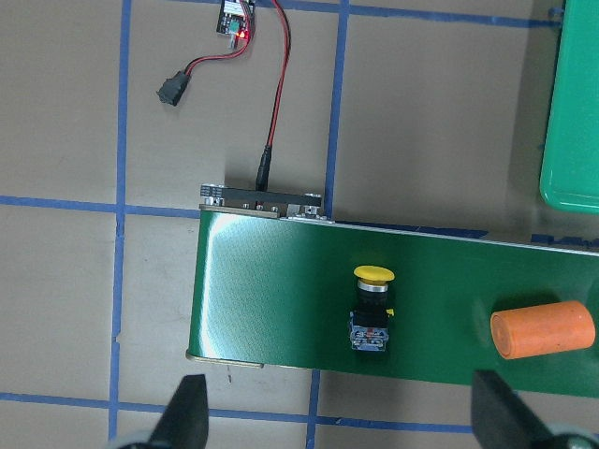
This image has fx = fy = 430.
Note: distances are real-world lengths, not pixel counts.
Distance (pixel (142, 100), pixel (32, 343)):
31.8 centimetres.
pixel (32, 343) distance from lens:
51.8 centimetres.
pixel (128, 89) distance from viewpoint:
48.8 centimetres.
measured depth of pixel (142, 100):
49.0 centimetres.
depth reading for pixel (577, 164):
49.3 centimetres.
